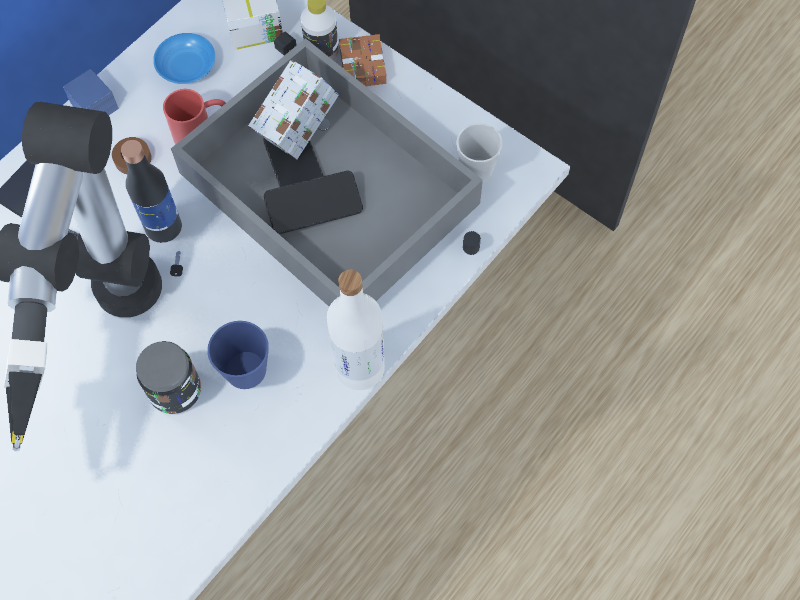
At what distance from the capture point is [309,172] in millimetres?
1855

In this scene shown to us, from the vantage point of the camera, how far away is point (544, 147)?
2.46m

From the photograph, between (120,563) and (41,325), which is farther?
(120,563)

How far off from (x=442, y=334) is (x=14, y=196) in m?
0.96

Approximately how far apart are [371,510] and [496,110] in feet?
2.97

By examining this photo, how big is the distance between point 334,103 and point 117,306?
0.51m

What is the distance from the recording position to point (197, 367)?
5.654 feet

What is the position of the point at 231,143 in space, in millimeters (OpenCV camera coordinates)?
(-282, -262, 1890)

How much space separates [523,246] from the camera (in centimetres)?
251.3

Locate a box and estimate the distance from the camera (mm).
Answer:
[294,109], 1785 mm

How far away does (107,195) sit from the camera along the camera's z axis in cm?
153.4

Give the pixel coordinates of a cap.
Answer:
(471, 242)

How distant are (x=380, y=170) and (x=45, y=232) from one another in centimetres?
59.2

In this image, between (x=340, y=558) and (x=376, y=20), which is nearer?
(x=340, y=558)

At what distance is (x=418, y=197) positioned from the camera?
6.046ft

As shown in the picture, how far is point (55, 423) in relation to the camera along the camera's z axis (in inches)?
66.42

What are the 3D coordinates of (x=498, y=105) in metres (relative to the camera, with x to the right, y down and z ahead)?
(0.214, -0.423, 2.457)

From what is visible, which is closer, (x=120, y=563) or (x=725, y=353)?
(x=120, y=563)

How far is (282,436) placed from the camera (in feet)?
5.50
